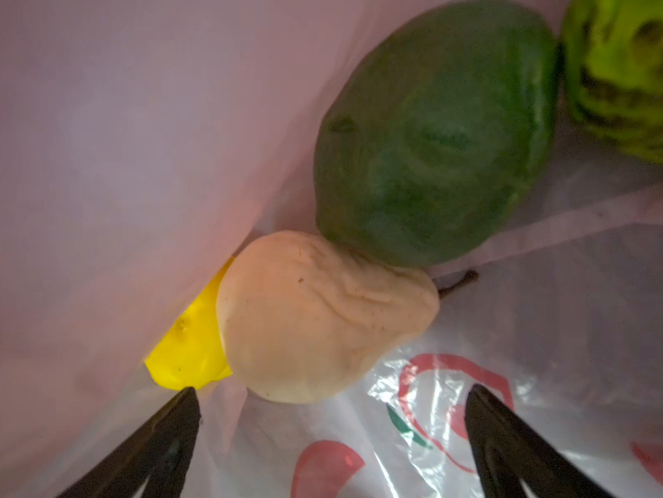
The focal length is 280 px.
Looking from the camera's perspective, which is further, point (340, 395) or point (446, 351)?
point (340, 395)

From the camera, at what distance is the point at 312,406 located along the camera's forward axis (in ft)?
0.549

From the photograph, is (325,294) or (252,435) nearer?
(325,294)

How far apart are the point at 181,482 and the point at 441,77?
0.127 meters

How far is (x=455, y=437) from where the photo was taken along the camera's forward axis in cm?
12.6

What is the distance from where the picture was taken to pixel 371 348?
0.101 metres

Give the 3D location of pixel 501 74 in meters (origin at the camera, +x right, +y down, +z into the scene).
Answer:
(0.041, -0.039, 0.066)

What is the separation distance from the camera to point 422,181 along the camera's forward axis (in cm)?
7.3

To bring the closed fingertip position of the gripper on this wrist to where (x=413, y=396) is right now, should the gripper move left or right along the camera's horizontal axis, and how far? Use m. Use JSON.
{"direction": "right", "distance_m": 0.041}

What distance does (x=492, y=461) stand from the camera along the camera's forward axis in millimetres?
83

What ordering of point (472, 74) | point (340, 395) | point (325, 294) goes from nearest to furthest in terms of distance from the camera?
point (472, 74)
point (325, 294)
point (340, 395)

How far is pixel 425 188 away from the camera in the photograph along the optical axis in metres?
0.073

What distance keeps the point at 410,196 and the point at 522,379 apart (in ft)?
0.295

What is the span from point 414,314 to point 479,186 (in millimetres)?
54

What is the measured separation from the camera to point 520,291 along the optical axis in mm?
111

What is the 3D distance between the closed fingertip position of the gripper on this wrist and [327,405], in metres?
0.075

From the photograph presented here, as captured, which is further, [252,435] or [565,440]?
[252,435]

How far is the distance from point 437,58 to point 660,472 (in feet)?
0.461

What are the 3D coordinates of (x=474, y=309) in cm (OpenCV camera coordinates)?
(6.1, 2.4, 11.9)

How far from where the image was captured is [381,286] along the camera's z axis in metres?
0.107

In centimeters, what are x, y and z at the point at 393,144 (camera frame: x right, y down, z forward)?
(1.6, -2.6, 7.2)

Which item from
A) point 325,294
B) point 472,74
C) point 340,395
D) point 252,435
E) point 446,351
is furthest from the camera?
point 252,435

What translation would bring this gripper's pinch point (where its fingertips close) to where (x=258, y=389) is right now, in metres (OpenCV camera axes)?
(-0.026, 0.002, 0.013)

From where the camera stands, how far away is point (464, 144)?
6.9cm

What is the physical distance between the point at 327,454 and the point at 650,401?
14.2cm

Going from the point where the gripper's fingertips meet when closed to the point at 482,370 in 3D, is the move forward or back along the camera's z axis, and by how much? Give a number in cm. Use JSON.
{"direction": "forward", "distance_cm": 2.3}

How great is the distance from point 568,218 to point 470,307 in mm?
47
